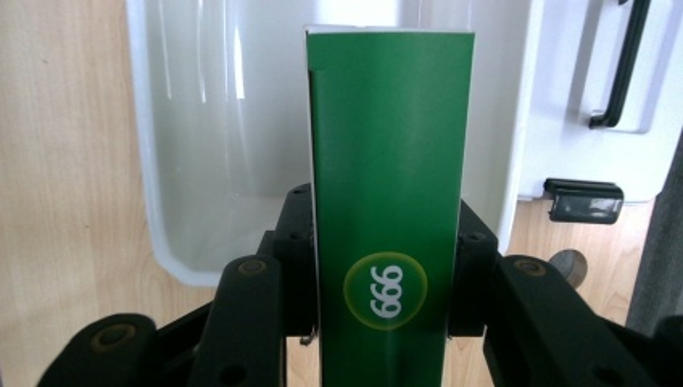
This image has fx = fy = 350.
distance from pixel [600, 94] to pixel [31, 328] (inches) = 19.7
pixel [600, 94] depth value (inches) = 10.9
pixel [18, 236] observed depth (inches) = 10.6
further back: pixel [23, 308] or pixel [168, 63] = pixel [23, 308]
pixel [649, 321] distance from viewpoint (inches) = 45.5
